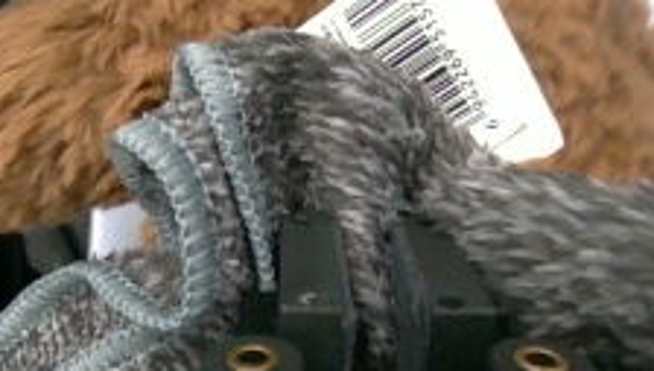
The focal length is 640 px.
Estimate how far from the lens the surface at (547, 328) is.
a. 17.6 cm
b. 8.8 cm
b.
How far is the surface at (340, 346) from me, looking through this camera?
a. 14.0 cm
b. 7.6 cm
b.
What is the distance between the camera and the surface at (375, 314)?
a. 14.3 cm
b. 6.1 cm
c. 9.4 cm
c.
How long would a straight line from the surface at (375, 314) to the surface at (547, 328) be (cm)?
2.4 cm
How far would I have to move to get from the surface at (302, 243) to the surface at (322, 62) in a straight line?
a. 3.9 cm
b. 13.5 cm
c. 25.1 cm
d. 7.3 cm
a.
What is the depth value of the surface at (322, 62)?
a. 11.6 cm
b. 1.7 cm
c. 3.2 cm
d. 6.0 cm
a.
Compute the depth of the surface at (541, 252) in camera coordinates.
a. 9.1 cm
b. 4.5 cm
a.
